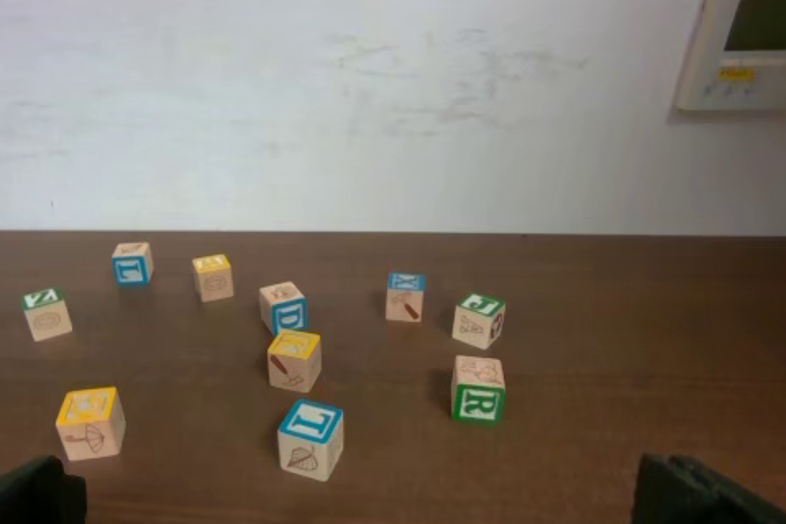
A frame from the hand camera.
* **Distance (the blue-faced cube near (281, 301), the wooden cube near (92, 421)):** 17cm.
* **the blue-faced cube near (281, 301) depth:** 43cm.
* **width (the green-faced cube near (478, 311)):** 4cm.
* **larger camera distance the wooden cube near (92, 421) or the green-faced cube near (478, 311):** The green-faced cube.
